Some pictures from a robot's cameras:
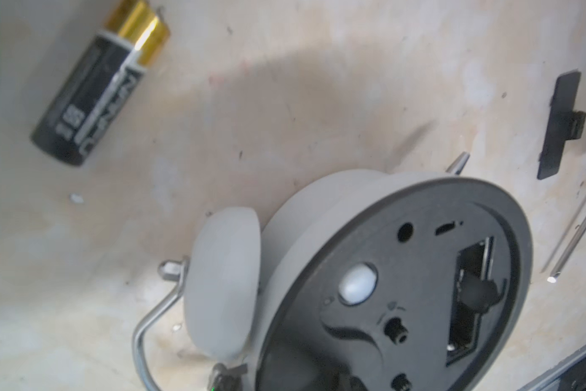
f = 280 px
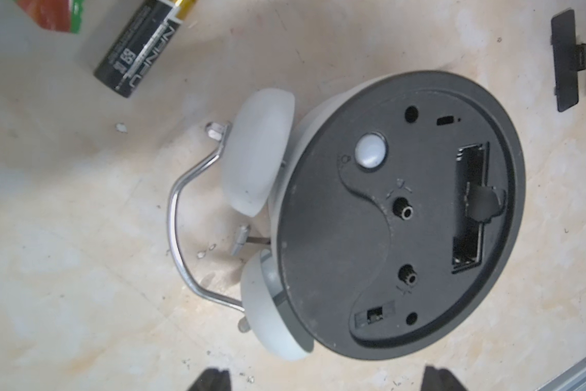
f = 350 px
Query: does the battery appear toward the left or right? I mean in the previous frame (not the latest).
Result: left
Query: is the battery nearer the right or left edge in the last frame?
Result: left
